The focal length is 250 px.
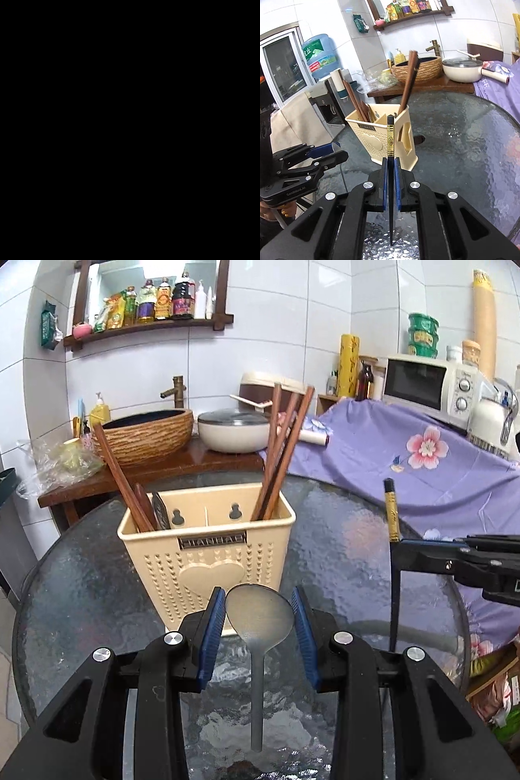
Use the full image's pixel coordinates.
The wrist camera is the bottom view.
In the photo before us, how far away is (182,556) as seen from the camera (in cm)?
18.4

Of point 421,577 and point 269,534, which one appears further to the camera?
point 421,577

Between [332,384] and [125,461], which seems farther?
[332,384]

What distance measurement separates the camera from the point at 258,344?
0.964 m

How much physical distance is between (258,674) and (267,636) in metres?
0.020

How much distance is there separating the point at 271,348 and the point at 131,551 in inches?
47.35

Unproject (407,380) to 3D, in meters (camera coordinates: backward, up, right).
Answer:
(-0.753, 0.582, 0.607)

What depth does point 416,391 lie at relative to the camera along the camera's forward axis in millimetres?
736

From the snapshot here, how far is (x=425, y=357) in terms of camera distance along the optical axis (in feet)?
2.052

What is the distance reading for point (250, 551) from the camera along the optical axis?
0.197 m

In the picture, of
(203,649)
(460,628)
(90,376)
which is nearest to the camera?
(203,649)

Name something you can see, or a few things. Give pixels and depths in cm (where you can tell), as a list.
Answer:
- white microwave [425,382]: 67.8 cm
- lidded white pan [234,430]: 72.6 cm
- round textured glass table [345,523]
- cream plastic utensil holder [207,563]: 19.4 cm
- woven basin [149,433]: 65.1 cm
- grey metal spoon [259,619]: 12.0 cm

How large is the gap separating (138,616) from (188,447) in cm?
74.5

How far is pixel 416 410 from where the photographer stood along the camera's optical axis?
761mm

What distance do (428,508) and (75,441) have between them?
50.15 inches

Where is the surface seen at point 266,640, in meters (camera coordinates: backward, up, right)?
(-0.112, -0.060, 0.003)

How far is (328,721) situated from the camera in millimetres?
173

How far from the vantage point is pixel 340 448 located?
0.784m
